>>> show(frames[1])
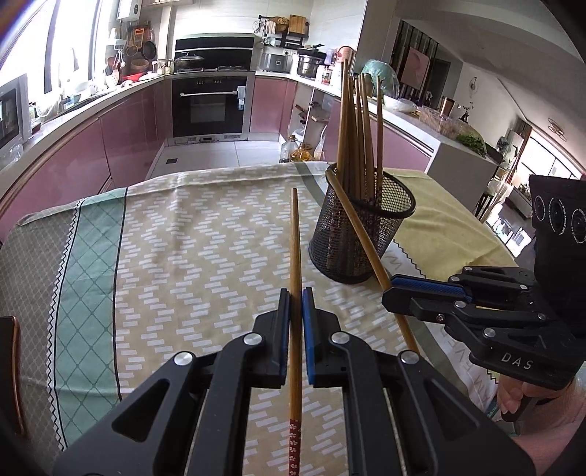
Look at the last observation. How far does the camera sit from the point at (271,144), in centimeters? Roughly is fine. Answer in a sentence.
The point at (271,144) appears at a camera distance of 233 cm.
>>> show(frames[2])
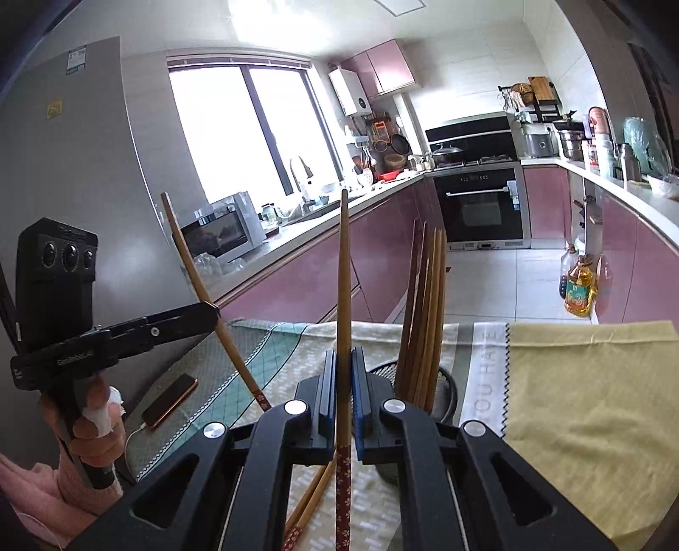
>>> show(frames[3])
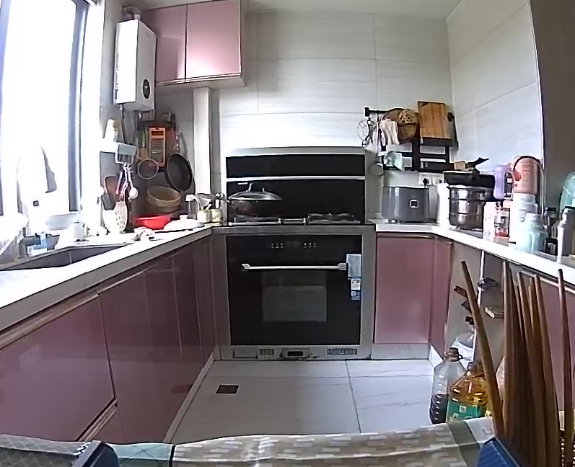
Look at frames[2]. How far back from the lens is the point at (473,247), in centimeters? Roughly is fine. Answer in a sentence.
The point at (473,247) appears at a camera distance of 223 cm.
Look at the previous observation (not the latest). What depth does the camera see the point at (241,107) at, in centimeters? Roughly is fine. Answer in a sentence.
From where the picture was taken, the point at (241,107) is about 143 cm away.
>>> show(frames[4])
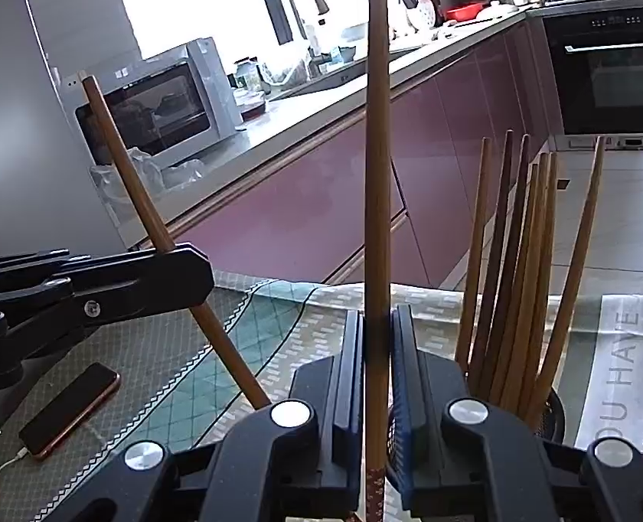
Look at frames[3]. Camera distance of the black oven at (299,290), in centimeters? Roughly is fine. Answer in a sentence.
Relative to the camera, the black oven at (299,290) sits at a depth of 250 cm.
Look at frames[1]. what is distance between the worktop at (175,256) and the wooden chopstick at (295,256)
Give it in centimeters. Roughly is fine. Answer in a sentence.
The direct distance between the worktop at (175,256) and the wooden chopstick at (295,256) works out to 15 cm.
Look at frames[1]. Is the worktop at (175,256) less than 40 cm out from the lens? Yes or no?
yes
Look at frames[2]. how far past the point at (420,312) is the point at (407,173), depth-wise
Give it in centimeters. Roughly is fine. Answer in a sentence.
The additional distance from the camera to the point at (407,173), beyond the point at (420,312), is 196 cm.
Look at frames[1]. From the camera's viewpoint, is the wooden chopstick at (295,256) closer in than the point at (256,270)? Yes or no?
yes
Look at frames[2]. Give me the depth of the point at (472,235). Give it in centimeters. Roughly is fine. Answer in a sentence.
The camera sees the point at (472,235) at a depth of 218 cm.
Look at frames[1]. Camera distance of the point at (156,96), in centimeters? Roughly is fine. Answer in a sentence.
In camera coordinates, the point at (156,96) has a depth of 140 cm.
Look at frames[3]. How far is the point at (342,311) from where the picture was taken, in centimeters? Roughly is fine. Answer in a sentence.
The camera sees the point at (342,311) at a depth of 251 cm.
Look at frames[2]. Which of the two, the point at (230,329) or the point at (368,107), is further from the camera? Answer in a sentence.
Comparing the point at (230,329) with the point at (368,107), the object at greater depth is the point at (368,107).
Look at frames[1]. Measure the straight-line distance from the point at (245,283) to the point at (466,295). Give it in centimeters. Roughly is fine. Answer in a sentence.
The estimated distance from the point at (466,295) to the point at (245,283) is 19 cm.
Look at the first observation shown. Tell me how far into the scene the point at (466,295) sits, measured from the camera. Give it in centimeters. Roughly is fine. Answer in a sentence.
The point at (466,295) sits 11 cm from the camera.
